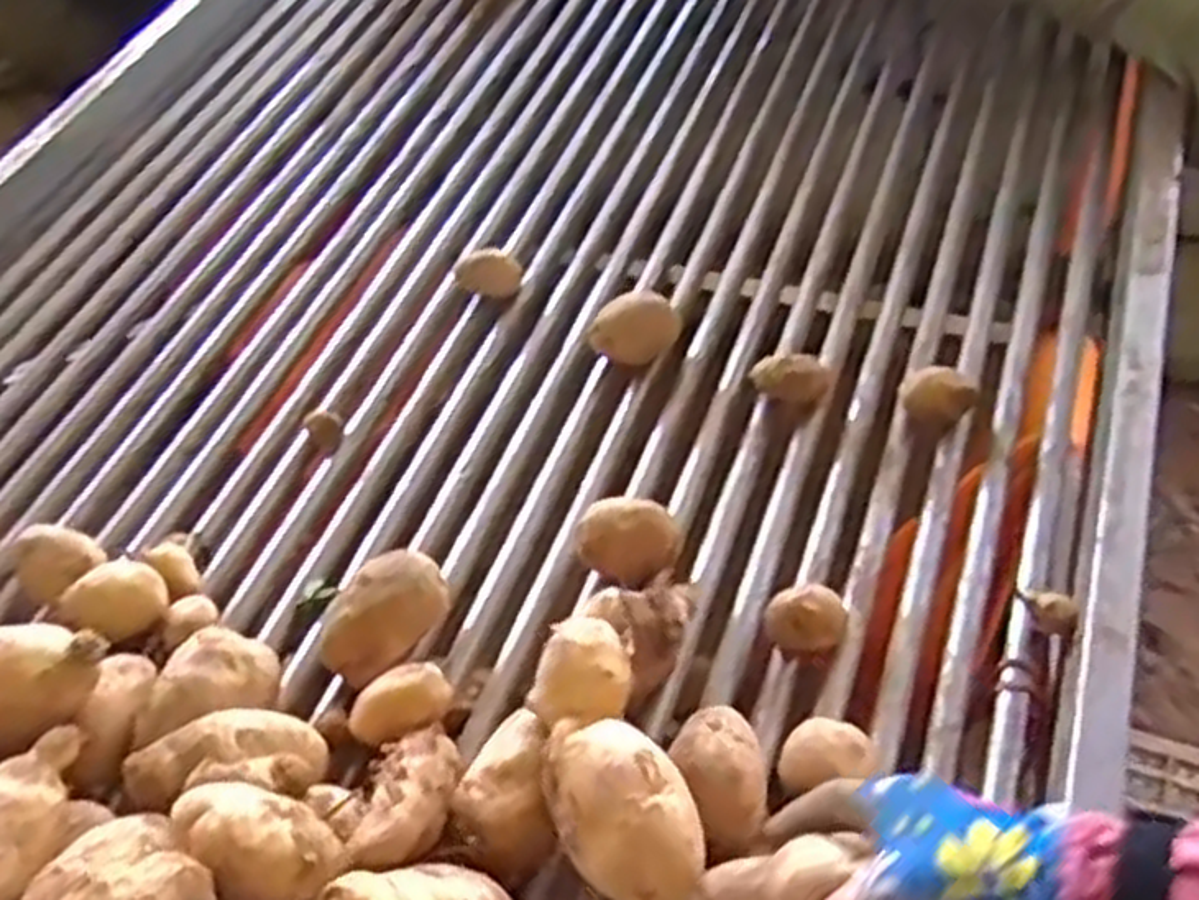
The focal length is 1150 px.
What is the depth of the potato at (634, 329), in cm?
91.5
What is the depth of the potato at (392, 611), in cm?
73.7
